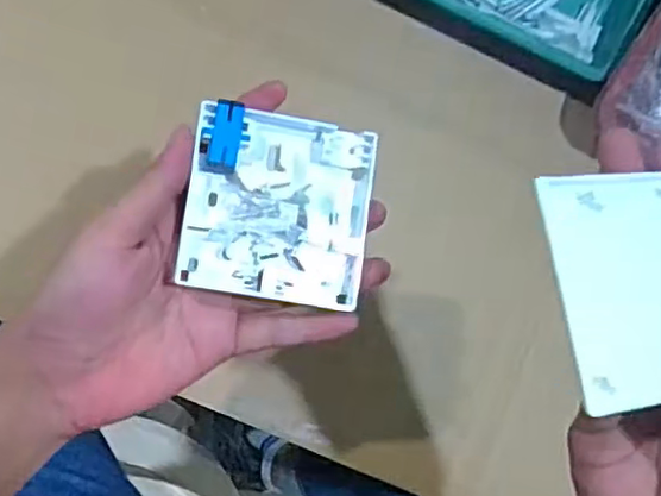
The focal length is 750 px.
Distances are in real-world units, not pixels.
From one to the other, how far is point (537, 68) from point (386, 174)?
0.143 metres

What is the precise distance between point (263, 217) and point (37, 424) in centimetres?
13.9

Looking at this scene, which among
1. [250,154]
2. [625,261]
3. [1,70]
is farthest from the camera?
[1,70]

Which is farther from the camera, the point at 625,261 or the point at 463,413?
the point at 463,413

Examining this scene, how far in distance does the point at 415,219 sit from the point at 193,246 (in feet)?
1.035

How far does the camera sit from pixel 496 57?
0.597m

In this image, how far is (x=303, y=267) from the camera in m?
0.360

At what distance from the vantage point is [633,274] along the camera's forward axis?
295 millimetres

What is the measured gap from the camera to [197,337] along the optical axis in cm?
35.6

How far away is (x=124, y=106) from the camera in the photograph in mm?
639

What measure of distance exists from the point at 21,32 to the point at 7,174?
113mm

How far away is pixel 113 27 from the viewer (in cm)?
61.3

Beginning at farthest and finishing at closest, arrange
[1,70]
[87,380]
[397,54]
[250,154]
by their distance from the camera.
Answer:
[397,54] → [1,70] → [250,154] → [87,380]

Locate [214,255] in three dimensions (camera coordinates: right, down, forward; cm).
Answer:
(-5.5, 0.3, 35.2)

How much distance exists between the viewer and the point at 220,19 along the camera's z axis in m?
0.639

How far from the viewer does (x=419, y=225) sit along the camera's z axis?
63.2cm

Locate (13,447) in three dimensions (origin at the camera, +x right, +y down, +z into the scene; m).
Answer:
(-0.138, 0.087, 0.315)

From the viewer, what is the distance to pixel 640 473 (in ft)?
1.074

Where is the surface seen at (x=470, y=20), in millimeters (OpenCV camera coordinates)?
(108, -177, 598)

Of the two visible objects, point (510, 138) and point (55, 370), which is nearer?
point (55, 370)

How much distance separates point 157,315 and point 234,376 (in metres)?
0.188

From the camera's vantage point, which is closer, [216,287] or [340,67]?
[216,287]

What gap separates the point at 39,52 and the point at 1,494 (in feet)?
1.277
